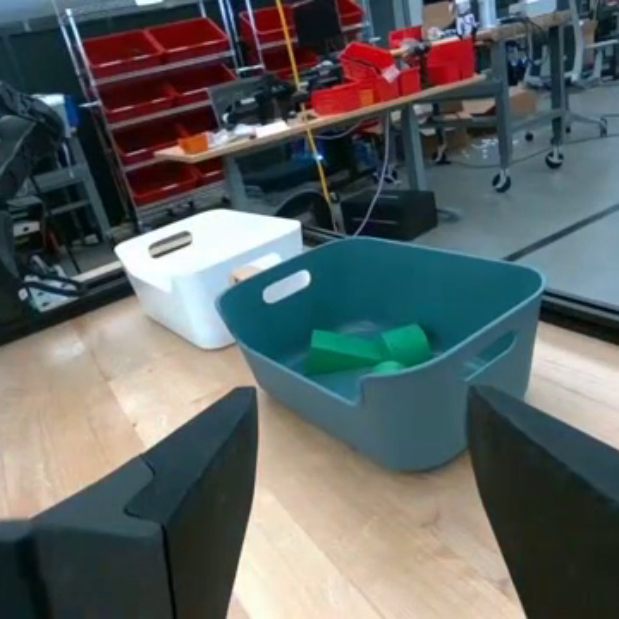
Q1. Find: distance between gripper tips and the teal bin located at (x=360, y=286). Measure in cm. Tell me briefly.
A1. The gap is 35.5 cm.

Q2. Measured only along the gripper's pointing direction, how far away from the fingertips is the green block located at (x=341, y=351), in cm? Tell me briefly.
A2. About 28.5 cm along the axis.

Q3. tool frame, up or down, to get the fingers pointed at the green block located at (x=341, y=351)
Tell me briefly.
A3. Move the gripper down.

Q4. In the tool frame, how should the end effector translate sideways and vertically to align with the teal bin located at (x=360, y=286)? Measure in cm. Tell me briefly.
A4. It's 3.2 cm to the right and 8.7 cm down.

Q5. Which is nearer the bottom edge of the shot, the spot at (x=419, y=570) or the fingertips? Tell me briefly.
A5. The spot at (x=419, y=570) is closer to the bottom edge than the fingertips.

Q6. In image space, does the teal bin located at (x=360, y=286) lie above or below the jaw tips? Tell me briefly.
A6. In the photo, the teal bin located at (x=360, y=286) is above the jaw tips.

